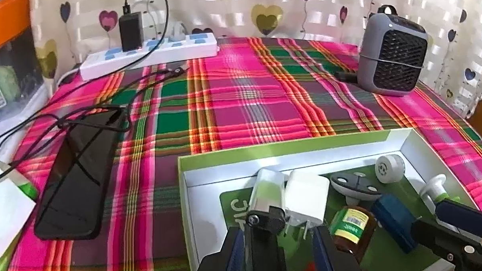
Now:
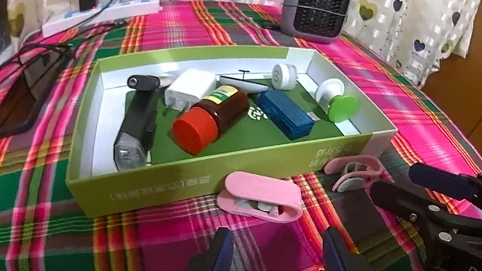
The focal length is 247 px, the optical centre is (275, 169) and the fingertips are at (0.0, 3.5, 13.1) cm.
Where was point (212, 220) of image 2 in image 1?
out of view
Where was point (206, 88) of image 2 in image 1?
[325, 206]
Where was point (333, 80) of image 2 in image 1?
[439, 176]
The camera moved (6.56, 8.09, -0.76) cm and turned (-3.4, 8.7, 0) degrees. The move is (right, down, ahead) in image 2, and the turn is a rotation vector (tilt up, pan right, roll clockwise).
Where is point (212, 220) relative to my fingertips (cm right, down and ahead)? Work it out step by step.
In image 1: out of view, so can't triangulate
Estimated depth ≈ 13.9 cm
Right of the camera ≈ -3.7 cm
Down from the camera ≈ 3.0 cm
Offset = (right, down, depth) − fingertips = (-3.7, 3.0, 13.9) − (0.0, 3.5, 13.1) = (-3.7, -0.5, 0.8) cm
Is that point where the fingertips would close? maybe
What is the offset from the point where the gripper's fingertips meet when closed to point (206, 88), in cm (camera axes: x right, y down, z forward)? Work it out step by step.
In image 1: (325, 206)
Lens distortion: small
With the camera's turn undone = (325, 206) rotated by (3.4, -8.7, 0) degrees = (287, 191)
Parallax in y = 191 − 88 = 103 px
Pixels from centre = 191 − 169 = 22 px
Depth = (focal length × move down − pixels from centre × move ahead) ÷ parallax = (247 × 8.09 − 22 × (-0.76)) ÷ 103 = (1998.23 − (-16.72)) ÷ 103 = 2014.95 ÷ 103 = 19.6 cm
Right of the camera ≈ -5.9 cm
Down from the camera ≈ -6.9 cm
Offset = (right, down, depth) − fingertips = (-5.9, -6.9, 19.6) − (0.0, 3.5, 13.1) = (-5.9, -10.4, 6.5) cm
Is that point where the fingertips would close? no
